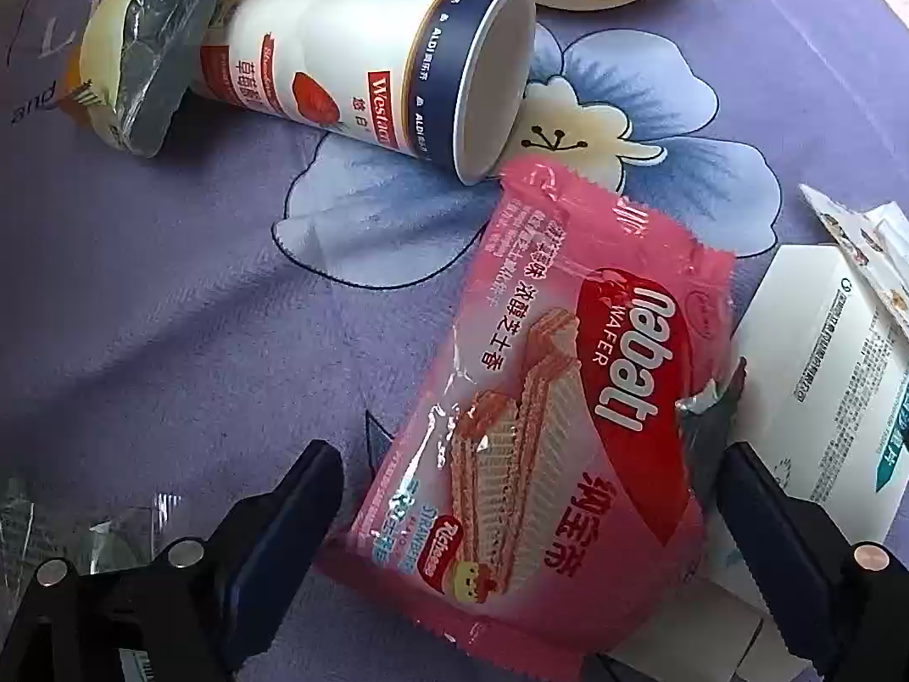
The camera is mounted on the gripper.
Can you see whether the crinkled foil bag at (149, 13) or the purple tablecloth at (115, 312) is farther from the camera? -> purple tablecloth
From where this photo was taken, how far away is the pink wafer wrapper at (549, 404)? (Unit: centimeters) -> 10.2
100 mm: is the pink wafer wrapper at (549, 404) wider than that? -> No
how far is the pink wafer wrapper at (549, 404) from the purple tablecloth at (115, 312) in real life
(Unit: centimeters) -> 13.5
